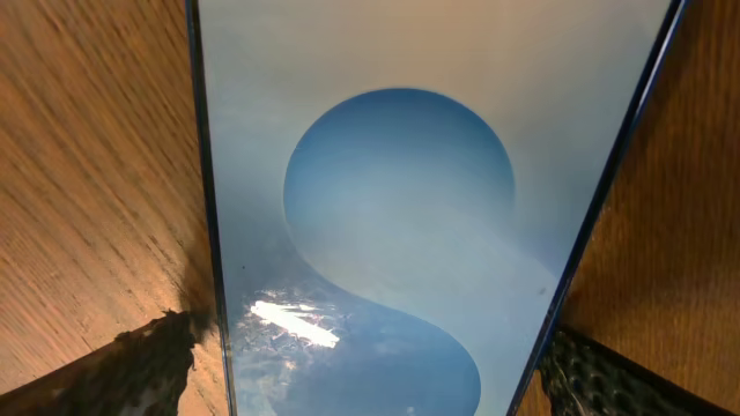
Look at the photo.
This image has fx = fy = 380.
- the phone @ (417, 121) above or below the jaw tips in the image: above
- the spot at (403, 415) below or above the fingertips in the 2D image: below
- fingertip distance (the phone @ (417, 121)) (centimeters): 6
